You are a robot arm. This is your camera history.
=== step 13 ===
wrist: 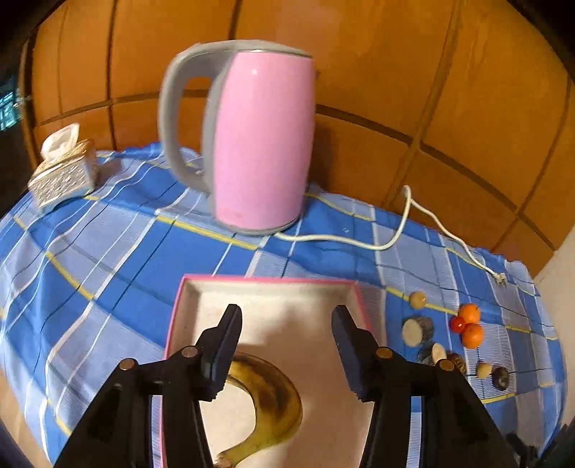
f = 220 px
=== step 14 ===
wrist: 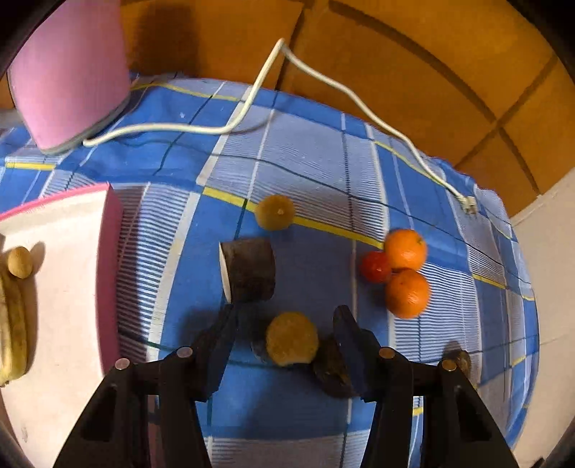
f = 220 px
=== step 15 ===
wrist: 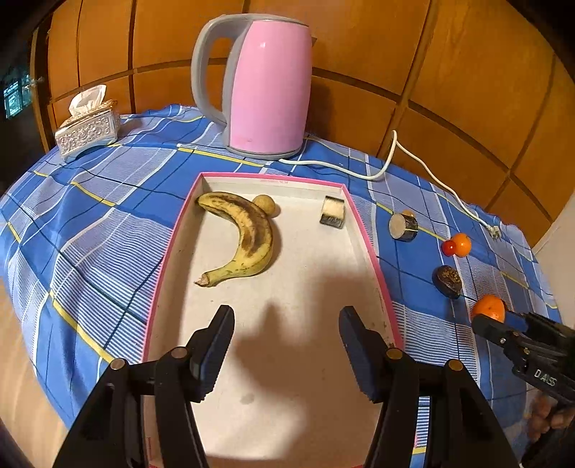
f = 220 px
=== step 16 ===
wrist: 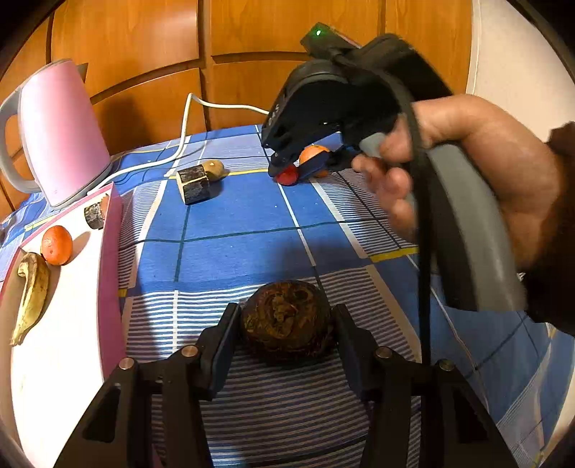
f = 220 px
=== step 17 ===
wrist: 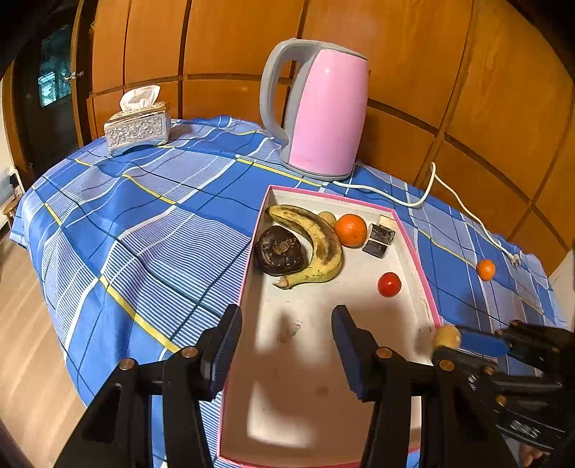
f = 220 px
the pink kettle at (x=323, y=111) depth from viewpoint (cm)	28.7
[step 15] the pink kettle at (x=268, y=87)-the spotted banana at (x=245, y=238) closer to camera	spotted banana
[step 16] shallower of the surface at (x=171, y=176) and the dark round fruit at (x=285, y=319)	dark round fruit at (x=285, y=319)
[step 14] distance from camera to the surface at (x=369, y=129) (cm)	26.2
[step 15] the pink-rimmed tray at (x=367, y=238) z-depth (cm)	21.9
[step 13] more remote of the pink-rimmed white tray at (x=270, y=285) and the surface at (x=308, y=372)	pink-rimmed white tray at (x=270, y=285)
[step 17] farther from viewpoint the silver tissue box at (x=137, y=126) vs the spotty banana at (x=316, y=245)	silver tissue box
